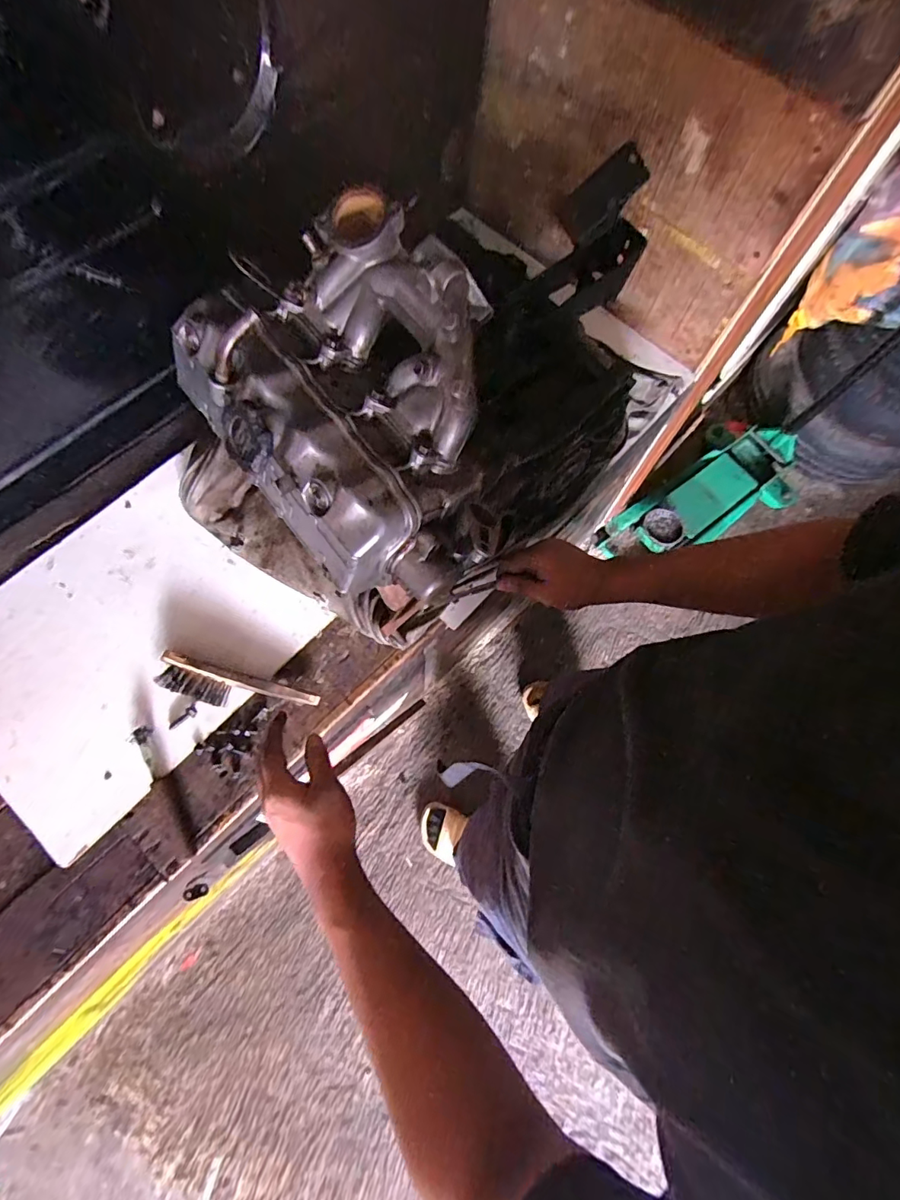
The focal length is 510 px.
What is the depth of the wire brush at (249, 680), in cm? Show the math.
Opposite edges: (160, 657), (319, 704)
Physical size parallel to the image plane ≈ 21.7 cm
Size in pixels = √((319 − 160)² + (704 − 657)²) = 166 px
Distance = focal length × physical size ÷ size in pixels = 510 × 21.7 ÷ 166 = 66.7 cm
